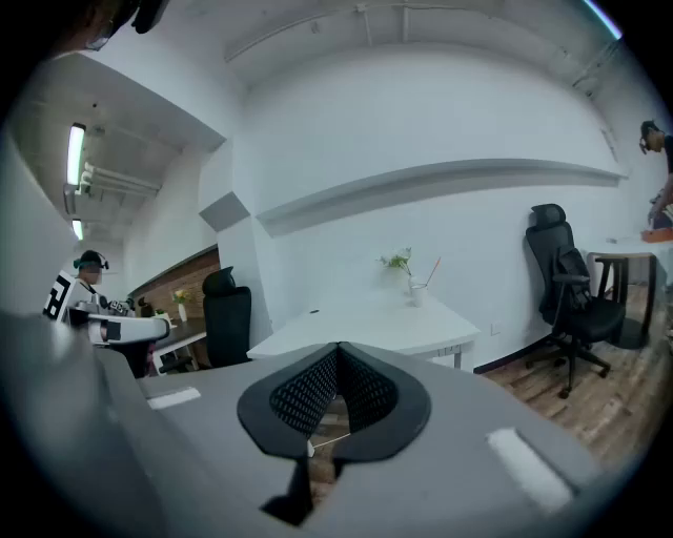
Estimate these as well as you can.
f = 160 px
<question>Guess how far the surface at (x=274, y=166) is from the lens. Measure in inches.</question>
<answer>36.8</answer>
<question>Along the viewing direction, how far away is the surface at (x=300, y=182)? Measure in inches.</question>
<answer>35.4</answer>
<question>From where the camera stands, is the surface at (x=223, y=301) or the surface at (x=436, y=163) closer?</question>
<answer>surface at (x=436, y=163)</answer>
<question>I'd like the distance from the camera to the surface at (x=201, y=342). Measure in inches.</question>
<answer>56.4</answer>
